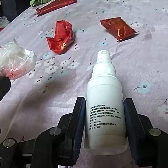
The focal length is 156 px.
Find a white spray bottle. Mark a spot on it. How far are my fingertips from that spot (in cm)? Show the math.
Where the fingertips would meet: pixel (104, 104), depth ≈ 12.9 cm
White spray bottle: pixel (105, 102), depth ≈ 10.6 cm
Ahead = object depth - fingertip depth = 10.6 - 12.9 = -2.3 cm
Right of the fingertips ≈ 0.1 cm
Down from the fingertips ≈ -0.8 cm
Total distance = sqrt(ahead^2 + right^2 + down^2) = sqrt((-2.3)^2 + 0.1^2 + (-0.8)^2) = 2.4 cm
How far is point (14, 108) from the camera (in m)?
0.24
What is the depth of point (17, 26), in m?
0.56
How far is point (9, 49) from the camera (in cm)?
15.5
